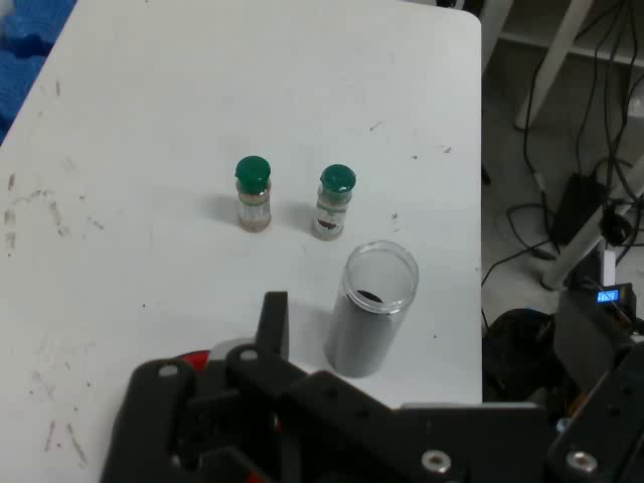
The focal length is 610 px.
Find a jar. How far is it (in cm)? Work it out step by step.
Position in the image: (254, 168)
Edges: (238, 194), (269, 194)
Span in pixels = 269 - 238 = 31 px
True span ≈ 3.3 cm
Depth = focal length × true span / span in pixels = 610 × 3.3 / 31 = 64.9 cm
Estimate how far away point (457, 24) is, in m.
0.930
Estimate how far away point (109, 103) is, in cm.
79.5
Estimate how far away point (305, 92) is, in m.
0.835
